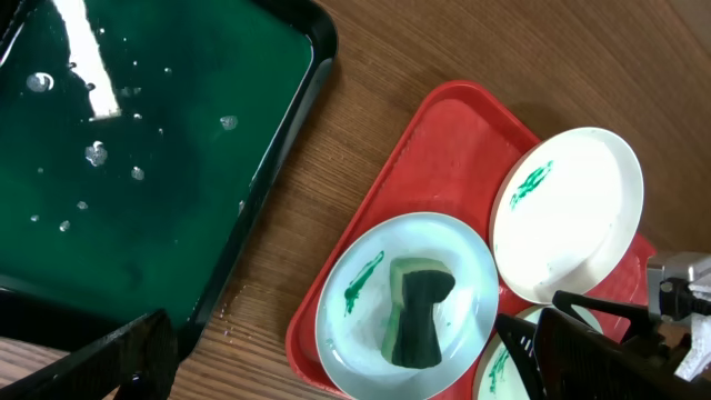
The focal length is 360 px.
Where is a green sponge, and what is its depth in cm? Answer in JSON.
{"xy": [420, 277], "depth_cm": 30.4}
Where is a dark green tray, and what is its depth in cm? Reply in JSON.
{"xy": [134, 187], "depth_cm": 25.3}
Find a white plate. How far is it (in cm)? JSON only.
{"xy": [430, 235], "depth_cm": 33.6}
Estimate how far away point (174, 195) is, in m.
0.263
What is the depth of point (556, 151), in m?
0.351
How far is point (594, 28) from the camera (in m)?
0.380
